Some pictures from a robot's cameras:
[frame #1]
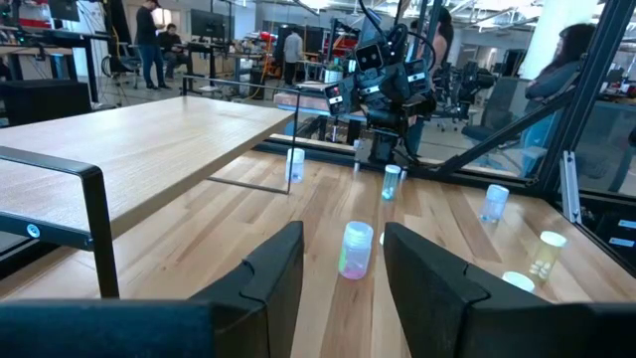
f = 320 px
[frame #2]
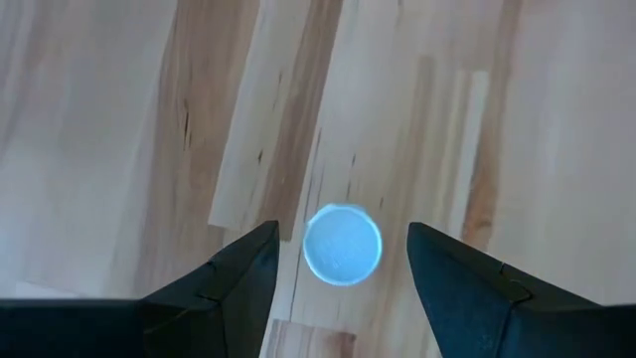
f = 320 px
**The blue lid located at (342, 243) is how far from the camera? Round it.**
11 centimetres.

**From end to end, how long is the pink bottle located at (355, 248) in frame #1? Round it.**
7 centimetres.

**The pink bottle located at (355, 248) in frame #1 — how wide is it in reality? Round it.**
3 centimetres.

